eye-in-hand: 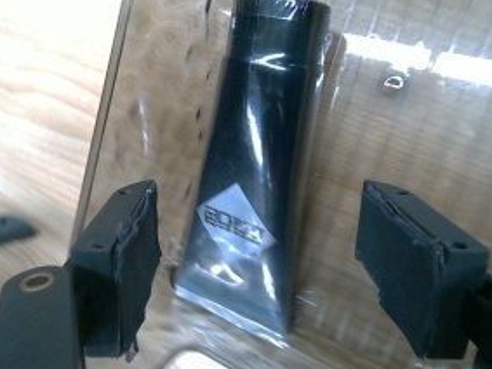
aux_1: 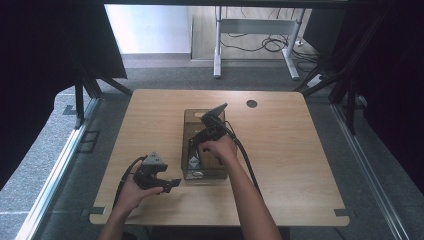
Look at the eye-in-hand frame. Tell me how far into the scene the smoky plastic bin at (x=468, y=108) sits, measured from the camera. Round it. about 0.15 m
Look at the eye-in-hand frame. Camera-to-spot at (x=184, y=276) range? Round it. about 0.18 m
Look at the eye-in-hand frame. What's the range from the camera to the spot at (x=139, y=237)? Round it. about 0.08 m
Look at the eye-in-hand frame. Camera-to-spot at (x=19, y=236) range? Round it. about 0.23 m
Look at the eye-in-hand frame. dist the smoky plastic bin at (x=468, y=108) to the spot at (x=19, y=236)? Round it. about 0.25 m
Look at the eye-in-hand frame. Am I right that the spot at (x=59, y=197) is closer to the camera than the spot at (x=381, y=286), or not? no
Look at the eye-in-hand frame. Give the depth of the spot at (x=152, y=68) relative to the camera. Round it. about 0.20 m
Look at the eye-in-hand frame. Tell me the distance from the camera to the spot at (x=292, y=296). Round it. about 0.18 m
